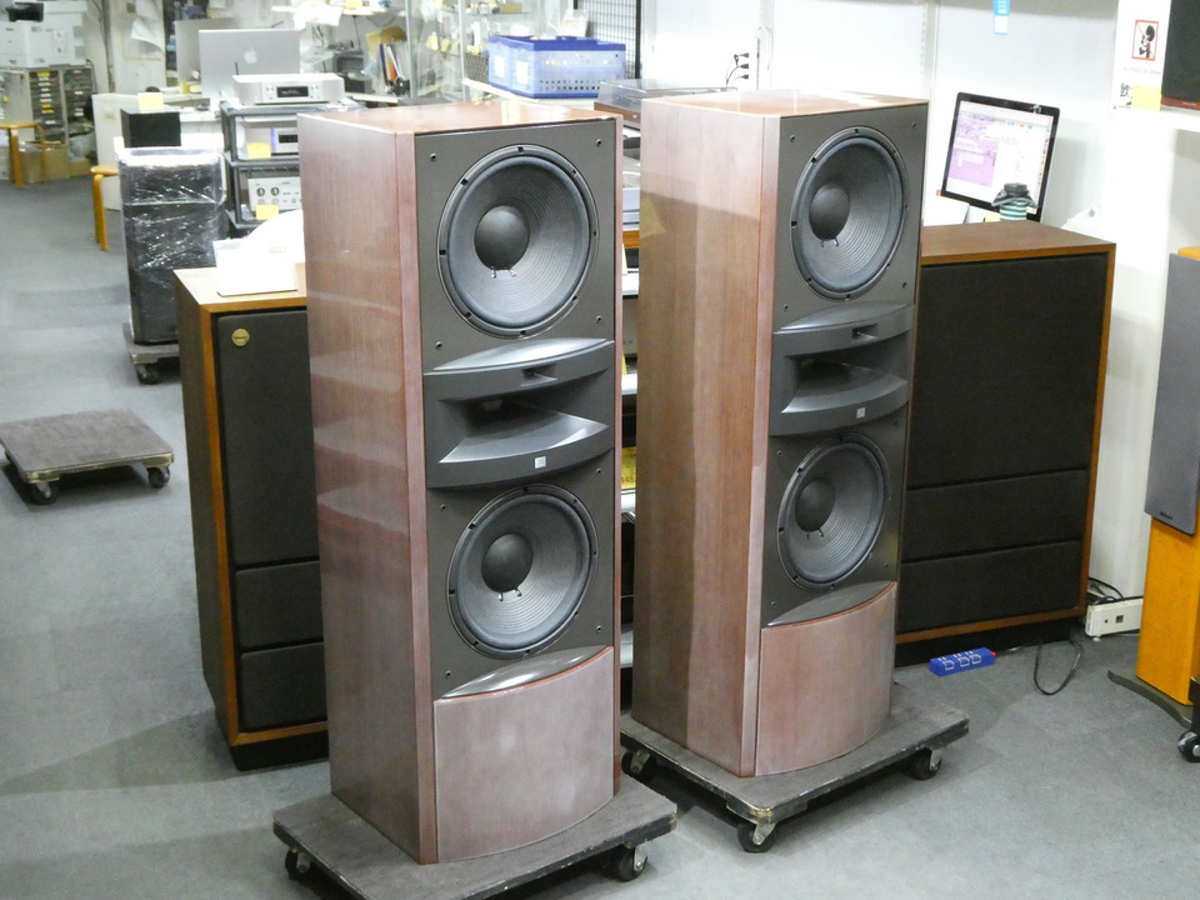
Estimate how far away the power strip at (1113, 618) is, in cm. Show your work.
Edge pixels: (1084, 622), (1142, 613)
Physical size ≈ 14.7 cm
Size in the image = √((1142 − 1084)² + (622 − 613)²) = 59 px
Focal length ≈ 1630 px
Depth = focal length × physical size ÷ size in the image = 1630 × 14.7 ÷ 59 = 406.1 cm
